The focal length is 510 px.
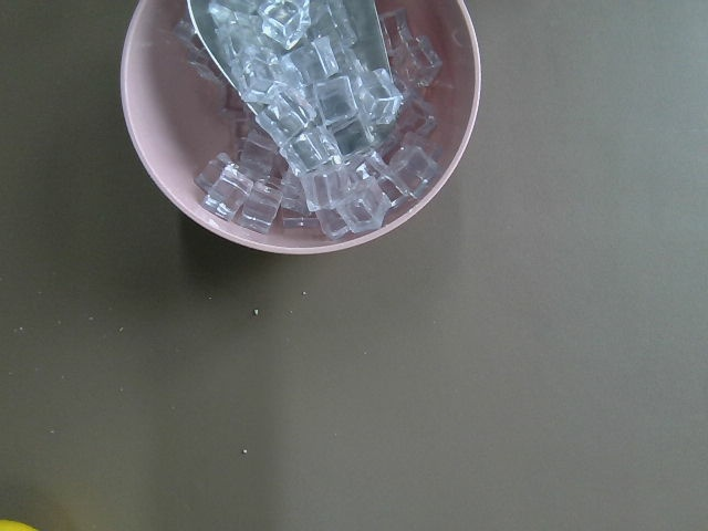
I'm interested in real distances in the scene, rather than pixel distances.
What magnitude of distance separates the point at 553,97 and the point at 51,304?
393mm

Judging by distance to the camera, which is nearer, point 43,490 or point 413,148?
point 413,148

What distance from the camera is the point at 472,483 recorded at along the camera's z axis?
0.358 meters

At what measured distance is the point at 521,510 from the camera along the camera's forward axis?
1.171ft

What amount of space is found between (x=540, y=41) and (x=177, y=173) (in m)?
0.274

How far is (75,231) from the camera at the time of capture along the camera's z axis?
371mm

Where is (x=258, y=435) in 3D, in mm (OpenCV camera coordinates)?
(-69, 121, 362)

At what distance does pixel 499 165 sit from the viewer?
37.0 cm

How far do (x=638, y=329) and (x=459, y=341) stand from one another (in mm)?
127

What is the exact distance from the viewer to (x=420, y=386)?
36.2 cm

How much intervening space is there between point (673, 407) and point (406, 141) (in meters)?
0.266

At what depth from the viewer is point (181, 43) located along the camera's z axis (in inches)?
12.53

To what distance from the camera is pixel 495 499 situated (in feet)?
1.173

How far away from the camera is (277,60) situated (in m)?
0.287

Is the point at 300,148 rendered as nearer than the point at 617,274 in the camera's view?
Yes

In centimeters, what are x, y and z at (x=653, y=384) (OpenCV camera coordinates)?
(21.0, 8.5, 36.1)

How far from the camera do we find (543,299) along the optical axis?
0.365 metres

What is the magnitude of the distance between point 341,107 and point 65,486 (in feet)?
1.060

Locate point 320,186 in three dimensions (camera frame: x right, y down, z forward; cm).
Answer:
(-2.0, -4.5, 29.7)

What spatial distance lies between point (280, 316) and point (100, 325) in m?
0.130

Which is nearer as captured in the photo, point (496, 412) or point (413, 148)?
point (413, 148)
